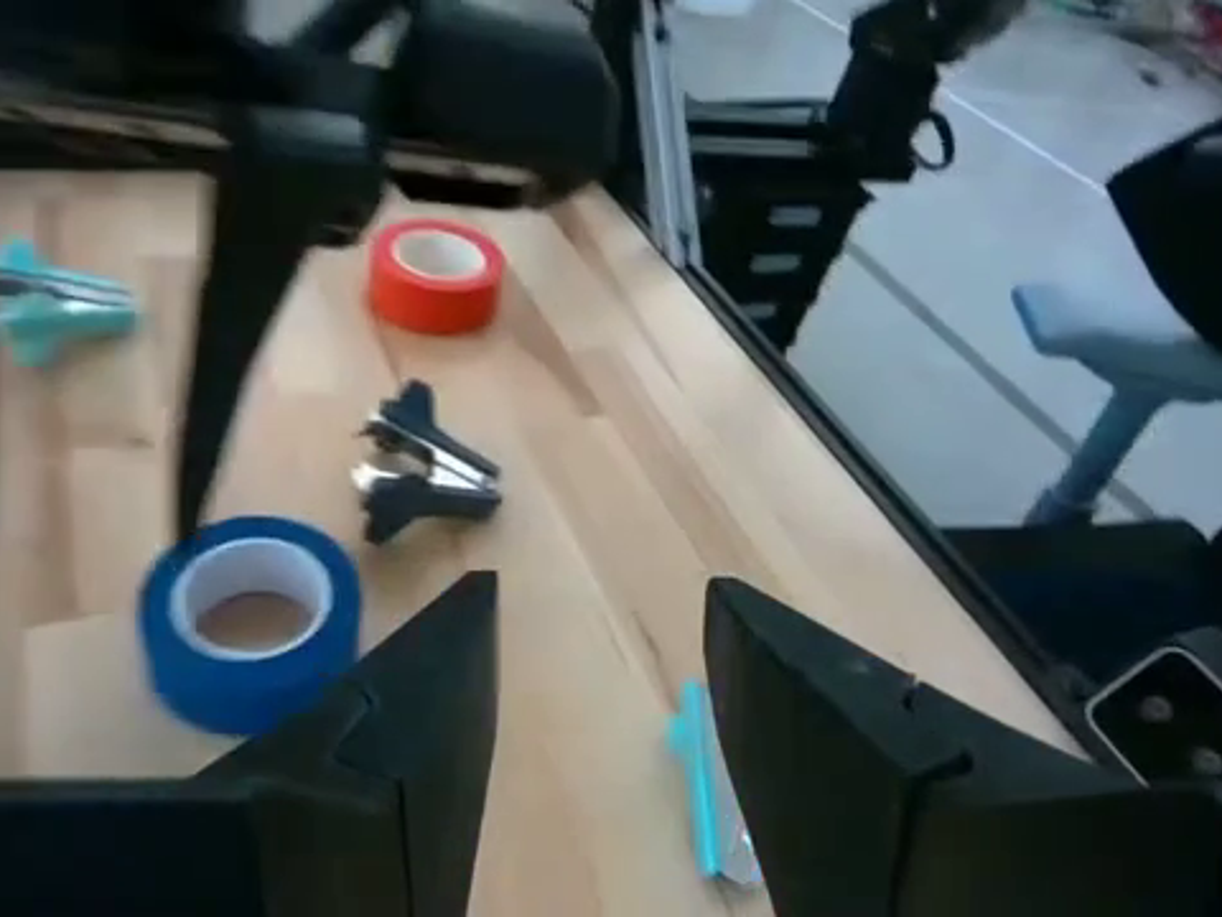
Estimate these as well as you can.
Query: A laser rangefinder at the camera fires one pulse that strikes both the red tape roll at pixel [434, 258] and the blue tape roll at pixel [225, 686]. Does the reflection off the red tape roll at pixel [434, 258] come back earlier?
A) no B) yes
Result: A) no
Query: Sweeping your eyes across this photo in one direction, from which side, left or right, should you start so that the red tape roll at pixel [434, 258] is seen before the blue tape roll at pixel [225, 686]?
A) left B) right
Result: B) right
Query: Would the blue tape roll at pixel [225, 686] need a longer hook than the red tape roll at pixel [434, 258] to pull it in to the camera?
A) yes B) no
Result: B) no
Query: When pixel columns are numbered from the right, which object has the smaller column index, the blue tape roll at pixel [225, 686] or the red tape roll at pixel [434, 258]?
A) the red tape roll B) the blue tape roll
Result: A) the red tape roll
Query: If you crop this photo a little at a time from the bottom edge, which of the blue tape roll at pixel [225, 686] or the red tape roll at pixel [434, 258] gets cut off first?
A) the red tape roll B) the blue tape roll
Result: B) the blue tape roll
